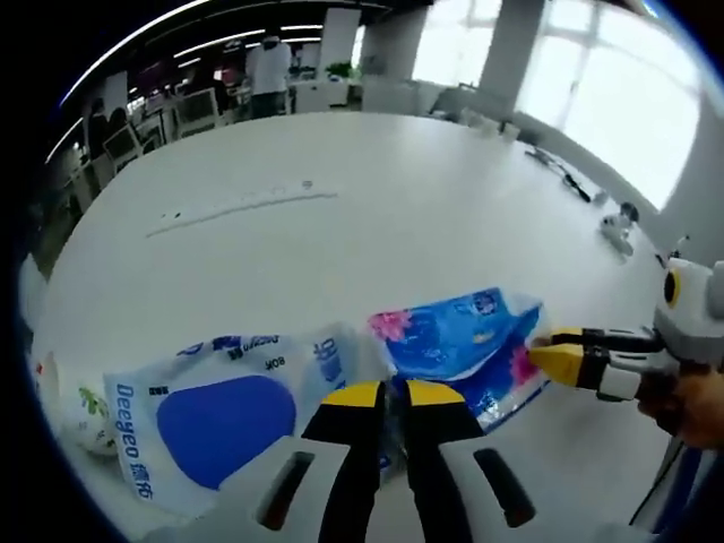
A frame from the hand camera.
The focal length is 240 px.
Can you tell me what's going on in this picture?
Grippers with yellow-and-black tips are at a large white table with shiny blue and white plastic packets on it, in a bright office-like room.
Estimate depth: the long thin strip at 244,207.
0.256 meters
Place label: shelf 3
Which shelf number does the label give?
Shelf 3
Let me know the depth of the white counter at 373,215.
0.273 meters
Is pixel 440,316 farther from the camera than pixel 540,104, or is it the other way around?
pixel 540,104
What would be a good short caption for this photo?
Yellow-tipped grippers reach for plastic packets on a white table.
